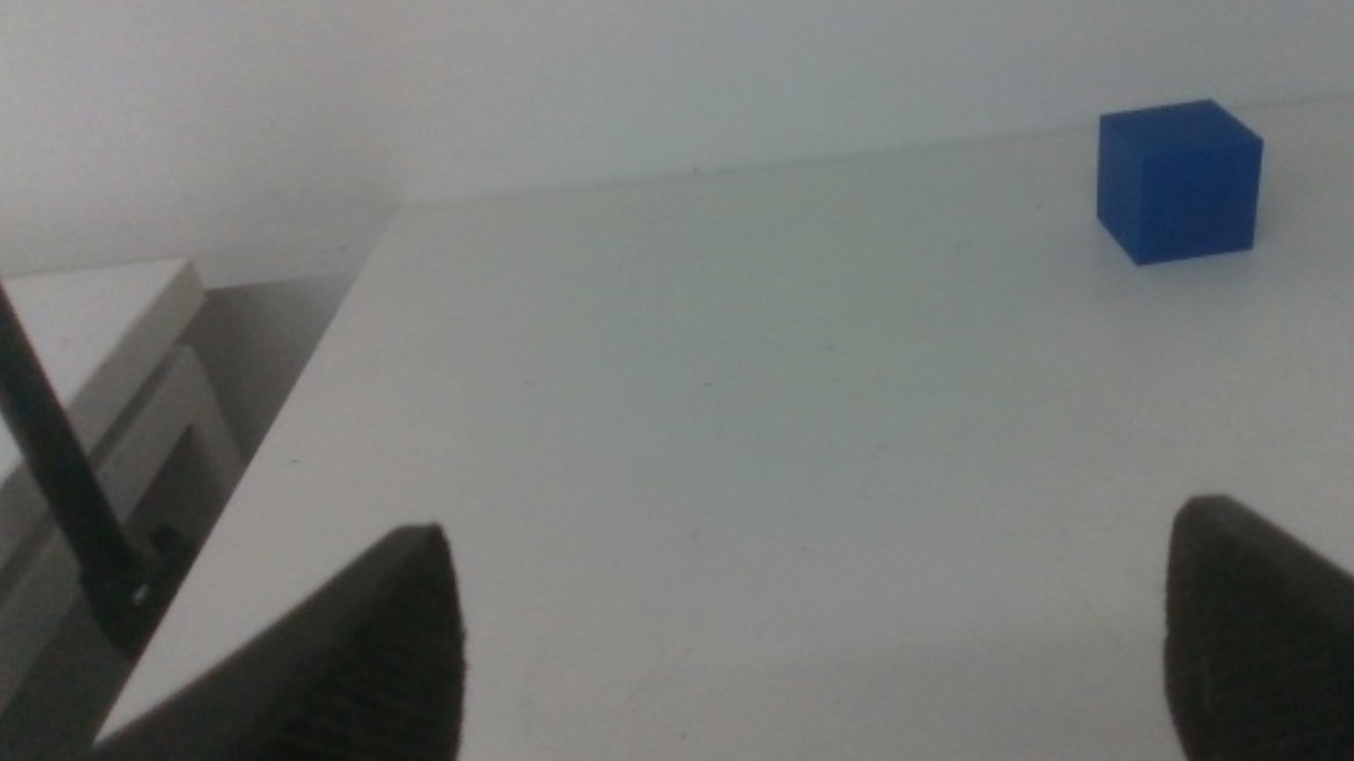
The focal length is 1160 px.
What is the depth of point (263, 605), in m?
0.384
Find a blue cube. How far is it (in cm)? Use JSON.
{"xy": [1178, 186], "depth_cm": 48.8}
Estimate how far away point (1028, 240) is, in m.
0.542
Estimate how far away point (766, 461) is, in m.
0.421
